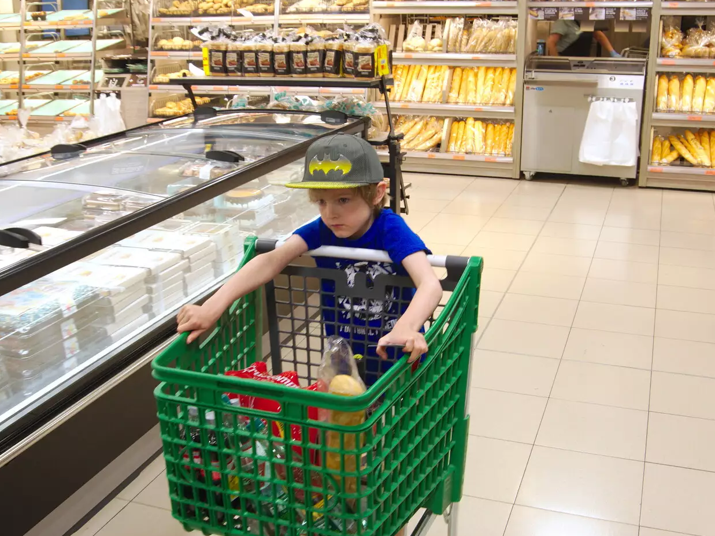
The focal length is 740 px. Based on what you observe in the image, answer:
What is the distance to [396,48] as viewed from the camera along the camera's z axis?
23.9ft

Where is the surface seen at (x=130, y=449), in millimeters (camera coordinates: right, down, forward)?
(-792, 634, 2584)

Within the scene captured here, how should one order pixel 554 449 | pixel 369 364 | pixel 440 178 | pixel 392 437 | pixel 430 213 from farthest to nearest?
pixel 440 178 > pixel 430 213 > pixel 554 449 > pixel 369 364 > pixel 392 437

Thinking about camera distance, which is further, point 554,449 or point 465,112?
point 465,112

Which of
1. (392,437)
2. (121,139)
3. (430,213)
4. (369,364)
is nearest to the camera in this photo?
(392,437)

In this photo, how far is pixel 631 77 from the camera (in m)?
6.29

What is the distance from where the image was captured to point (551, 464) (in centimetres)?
261

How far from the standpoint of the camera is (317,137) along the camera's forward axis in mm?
3512

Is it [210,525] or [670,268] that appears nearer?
[210,525]

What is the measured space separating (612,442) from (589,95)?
14.6ft

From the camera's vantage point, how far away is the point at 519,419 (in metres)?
2.91

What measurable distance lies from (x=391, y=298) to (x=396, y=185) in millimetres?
2672

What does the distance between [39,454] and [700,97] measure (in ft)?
19.9

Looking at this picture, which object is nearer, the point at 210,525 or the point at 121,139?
the point at 210,525

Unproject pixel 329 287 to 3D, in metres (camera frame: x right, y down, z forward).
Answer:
(-0.07, 0.05, 1.80)

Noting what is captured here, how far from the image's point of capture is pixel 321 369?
1.43 m

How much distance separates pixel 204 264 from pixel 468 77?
479 cm

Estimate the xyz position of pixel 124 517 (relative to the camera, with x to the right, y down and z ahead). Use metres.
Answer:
(-0.74, 0.80, 2.37)

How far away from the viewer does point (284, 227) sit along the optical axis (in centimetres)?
371

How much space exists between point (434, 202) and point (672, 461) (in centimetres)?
376

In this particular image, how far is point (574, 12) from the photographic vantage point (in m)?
6.54

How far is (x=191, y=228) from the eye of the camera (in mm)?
3243

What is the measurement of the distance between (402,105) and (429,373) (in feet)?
19.9
